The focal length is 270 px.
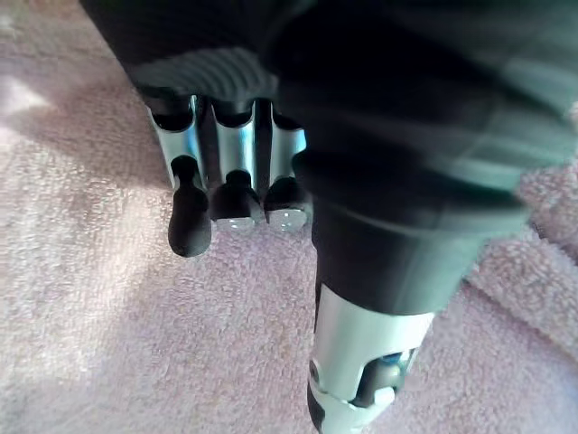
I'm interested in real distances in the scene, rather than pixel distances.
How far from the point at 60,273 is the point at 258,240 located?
0.090m

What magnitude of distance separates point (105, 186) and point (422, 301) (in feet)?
0.445

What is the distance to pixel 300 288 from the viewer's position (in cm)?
12.9

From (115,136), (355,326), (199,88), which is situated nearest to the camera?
(355,326)

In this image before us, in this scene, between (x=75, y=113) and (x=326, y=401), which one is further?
(x=75, y=113)

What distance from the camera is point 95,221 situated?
4.91 inches

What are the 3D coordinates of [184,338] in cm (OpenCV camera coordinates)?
(-5.2, 5.3, 12.7)

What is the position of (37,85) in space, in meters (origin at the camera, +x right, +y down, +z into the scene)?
(-0.113, -0.061, 0.118)

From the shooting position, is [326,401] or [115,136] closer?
[326,401]

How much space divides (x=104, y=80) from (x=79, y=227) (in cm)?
6.7

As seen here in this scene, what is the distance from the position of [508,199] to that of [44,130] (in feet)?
0.563

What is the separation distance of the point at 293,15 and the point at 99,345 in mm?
150

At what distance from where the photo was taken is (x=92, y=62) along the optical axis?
120 mm

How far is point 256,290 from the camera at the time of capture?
12.9 cm

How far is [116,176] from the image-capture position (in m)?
0.124

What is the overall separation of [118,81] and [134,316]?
106 mm

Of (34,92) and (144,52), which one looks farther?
(34,92)

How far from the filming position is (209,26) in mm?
68

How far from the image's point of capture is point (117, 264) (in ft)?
0.414

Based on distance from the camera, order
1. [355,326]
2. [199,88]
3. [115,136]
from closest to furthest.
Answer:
[355,326]
[199,88]
[115,136]

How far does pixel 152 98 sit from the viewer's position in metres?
0.106

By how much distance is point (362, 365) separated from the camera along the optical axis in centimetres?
7.7

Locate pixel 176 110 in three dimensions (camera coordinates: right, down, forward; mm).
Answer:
(-51, -48, 116)
